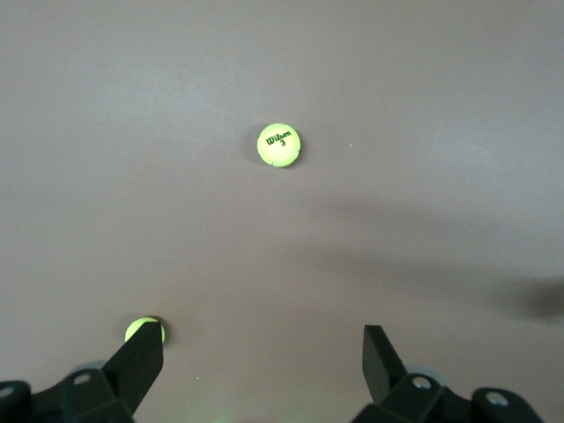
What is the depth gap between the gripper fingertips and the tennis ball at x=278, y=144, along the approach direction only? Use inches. 14.8
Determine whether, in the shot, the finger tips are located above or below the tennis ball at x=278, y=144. below
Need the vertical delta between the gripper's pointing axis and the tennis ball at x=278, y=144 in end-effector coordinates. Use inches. up 5.4
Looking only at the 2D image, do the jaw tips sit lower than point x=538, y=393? no
